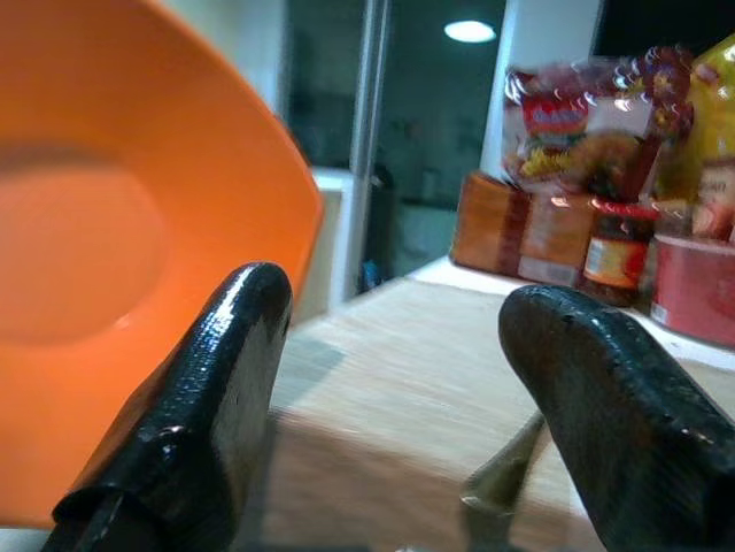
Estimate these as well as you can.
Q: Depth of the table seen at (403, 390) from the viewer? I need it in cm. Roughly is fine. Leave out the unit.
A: 26
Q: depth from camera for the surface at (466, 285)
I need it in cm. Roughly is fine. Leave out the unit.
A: 55
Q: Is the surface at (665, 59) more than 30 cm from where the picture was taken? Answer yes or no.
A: Yes
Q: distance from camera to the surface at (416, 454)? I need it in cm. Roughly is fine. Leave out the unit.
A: 21
